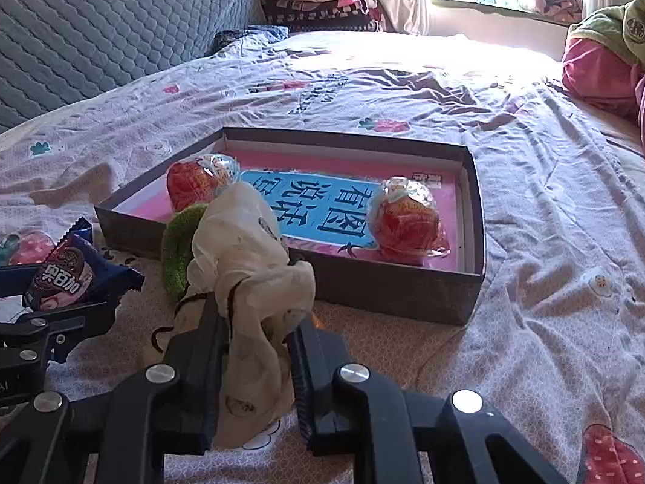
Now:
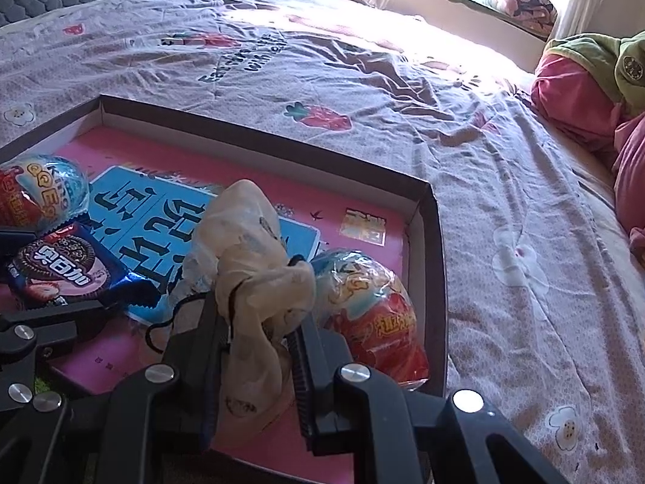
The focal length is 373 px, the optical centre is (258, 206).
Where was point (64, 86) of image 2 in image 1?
[186, 127]
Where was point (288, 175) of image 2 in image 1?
[370, 159]
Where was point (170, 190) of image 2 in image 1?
[292, 177]
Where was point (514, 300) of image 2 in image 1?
[543, 211]
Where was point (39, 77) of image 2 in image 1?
[161, 124]
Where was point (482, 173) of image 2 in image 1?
[515, 143]
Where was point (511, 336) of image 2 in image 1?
[542, 231]
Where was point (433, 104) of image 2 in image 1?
[473, 104]
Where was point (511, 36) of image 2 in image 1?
[546, 33]
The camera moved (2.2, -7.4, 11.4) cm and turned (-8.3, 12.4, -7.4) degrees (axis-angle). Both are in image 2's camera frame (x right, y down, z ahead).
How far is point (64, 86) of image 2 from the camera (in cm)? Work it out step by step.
In image 1: (186, 127)
Lens distortion: too large to triangulate
Depth by eye ≈ 36.4 cm
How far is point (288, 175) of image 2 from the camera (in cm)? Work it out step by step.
In image 1: (370, 159)
Lens distortion: small
With the camera's turn undone = (370, 159) rotated by (8.3, -12.4, 7.4) degrees = (296, 115)
Shift in y = 115 - 175 = -60 px
Pixels from centre = 115 - 206 = -91 px
Depth = (focal length × move down - pixels from centre × move ahead) / shift = (373 × (-7.4) - (-91) × 11.4) / (-60) = (-2760.2 - (-1037.4)) / (-60) = -1722.8 / (-60) = 28.7 cm
